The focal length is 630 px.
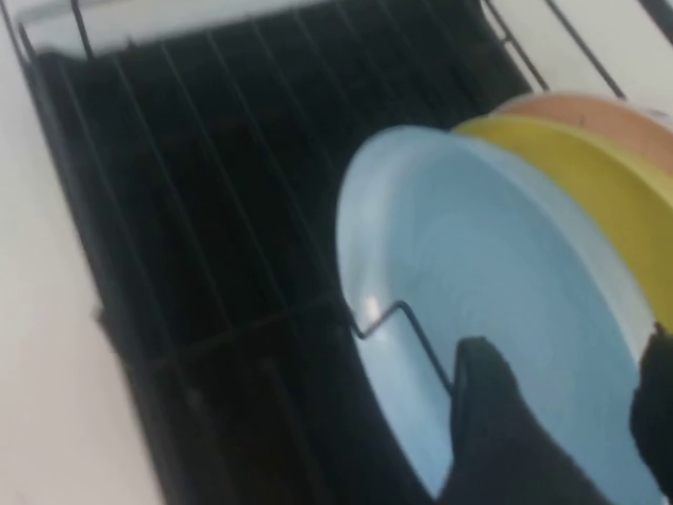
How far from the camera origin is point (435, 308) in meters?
0.28

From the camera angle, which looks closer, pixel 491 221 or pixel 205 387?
pixel 491 221

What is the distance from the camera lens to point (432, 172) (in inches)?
9.48

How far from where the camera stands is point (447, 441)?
0.30 meters

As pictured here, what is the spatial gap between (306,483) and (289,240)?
0.13 m

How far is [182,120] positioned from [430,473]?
0.24 metres

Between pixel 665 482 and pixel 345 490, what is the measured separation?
215 millimetres

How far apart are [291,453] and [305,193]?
149 mm

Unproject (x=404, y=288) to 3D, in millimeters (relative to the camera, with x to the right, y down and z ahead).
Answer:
(35, 14, 294)

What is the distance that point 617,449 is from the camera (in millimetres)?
201

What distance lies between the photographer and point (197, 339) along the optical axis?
32.4 centimetres

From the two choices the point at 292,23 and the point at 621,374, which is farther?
the point at 292,23

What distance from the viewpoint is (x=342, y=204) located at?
296 millimetres

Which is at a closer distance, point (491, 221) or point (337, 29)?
point (491, 221)

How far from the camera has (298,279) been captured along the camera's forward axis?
1.147ft

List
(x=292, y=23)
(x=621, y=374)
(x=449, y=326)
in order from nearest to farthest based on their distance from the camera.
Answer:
(x=621, y=374) → (x=449, y=326) → (x=292, y=23)

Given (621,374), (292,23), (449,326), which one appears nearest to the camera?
(621,374)

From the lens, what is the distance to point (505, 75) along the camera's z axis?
1.438 feet

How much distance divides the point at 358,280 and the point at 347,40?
198 millimetres

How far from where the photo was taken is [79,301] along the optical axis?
354 millimetres

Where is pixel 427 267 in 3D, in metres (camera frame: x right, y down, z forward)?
(0.043, 0.003, 0.275)

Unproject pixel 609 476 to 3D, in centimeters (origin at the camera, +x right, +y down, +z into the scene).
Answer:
(9.0, 7.0, 20.6)

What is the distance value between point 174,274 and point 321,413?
0.11m
